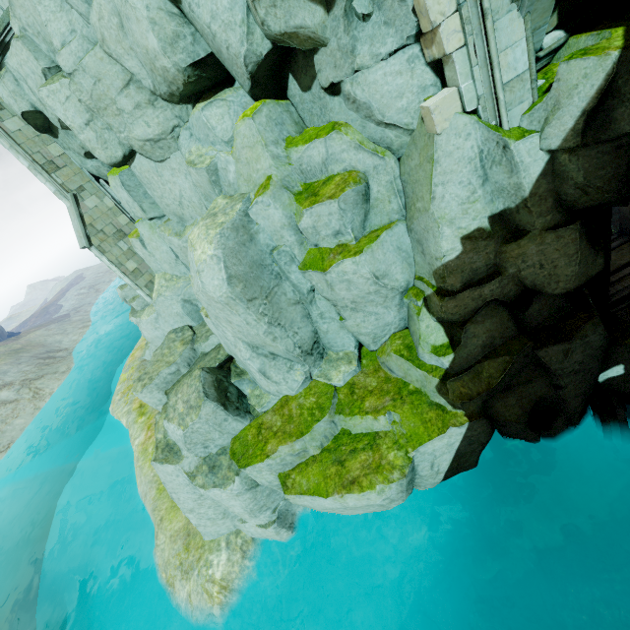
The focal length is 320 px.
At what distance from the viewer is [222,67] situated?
7352mm

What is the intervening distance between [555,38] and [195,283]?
823cm

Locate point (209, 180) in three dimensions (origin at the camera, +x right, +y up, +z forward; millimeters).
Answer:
(-2842, 3609, 8461)

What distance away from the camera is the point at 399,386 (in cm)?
828

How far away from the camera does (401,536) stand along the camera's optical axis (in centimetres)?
884

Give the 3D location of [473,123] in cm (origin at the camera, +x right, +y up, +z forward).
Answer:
(258, 311, 512)

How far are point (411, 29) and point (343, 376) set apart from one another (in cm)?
739

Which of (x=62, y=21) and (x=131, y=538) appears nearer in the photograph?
(x=62, y=21)

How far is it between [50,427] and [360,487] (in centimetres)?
3300

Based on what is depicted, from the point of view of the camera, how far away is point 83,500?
17875 mm

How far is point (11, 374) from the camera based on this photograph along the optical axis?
3247 cm

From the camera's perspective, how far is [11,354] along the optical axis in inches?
1405

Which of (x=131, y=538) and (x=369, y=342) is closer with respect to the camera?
(x=369, y=342)

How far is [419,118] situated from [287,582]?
12.5 meters

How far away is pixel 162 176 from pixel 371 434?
10007 mm

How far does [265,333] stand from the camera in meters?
8.12

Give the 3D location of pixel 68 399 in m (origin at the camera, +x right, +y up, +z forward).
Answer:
(-24.12, -8.23, 30.81)

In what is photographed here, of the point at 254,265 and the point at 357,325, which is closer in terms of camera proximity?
the point at 254,265

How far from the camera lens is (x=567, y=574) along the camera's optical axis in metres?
6.74

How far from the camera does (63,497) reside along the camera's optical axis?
755 inches

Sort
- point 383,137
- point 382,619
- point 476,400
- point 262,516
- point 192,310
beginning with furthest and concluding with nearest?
point 192,310 → point 262,516 → point 382,619 → point 476,400 → point 383,137

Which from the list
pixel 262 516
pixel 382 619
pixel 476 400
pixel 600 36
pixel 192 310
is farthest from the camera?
pixel 192 310

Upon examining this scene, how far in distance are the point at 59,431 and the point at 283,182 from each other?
107ft
